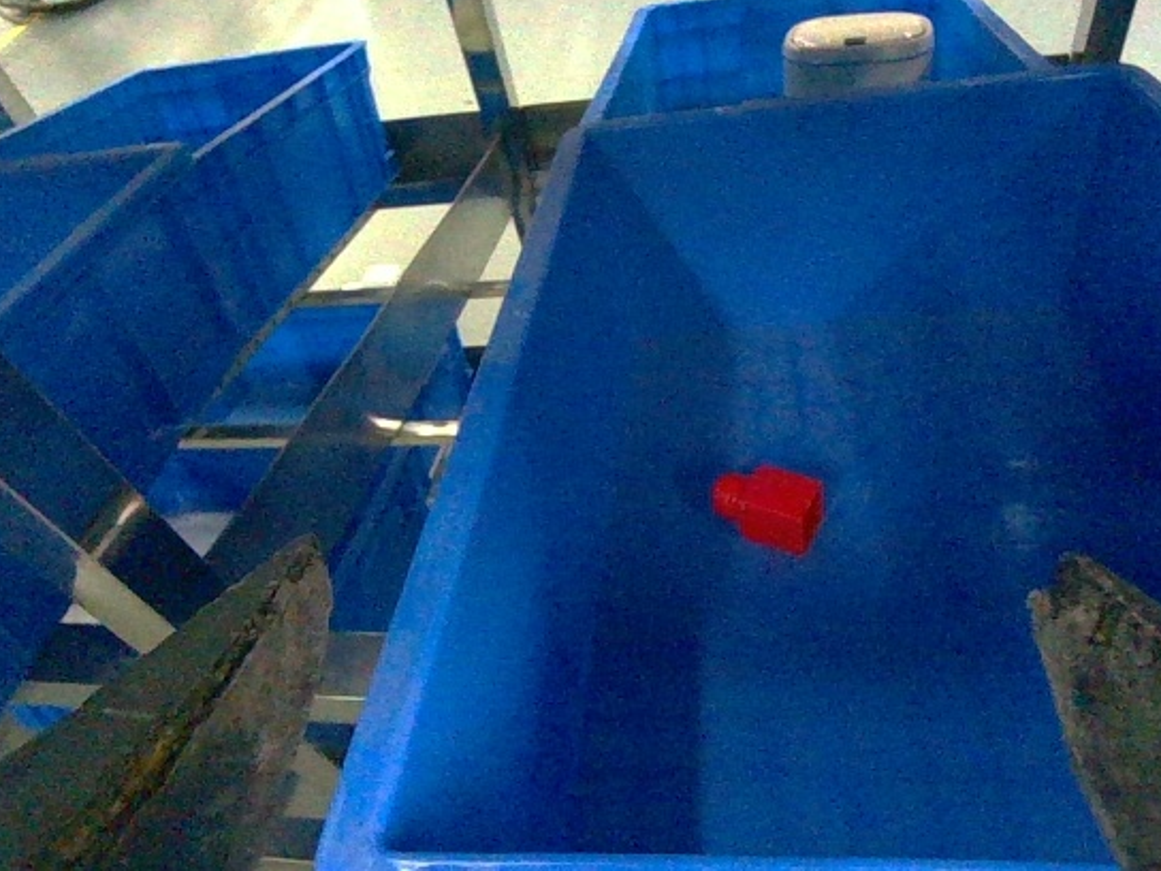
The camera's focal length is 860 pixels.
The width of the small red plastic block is 43 millimeters.
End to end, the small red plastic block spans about 61 millimeters.
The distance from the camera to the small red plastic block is 462 millimeters.
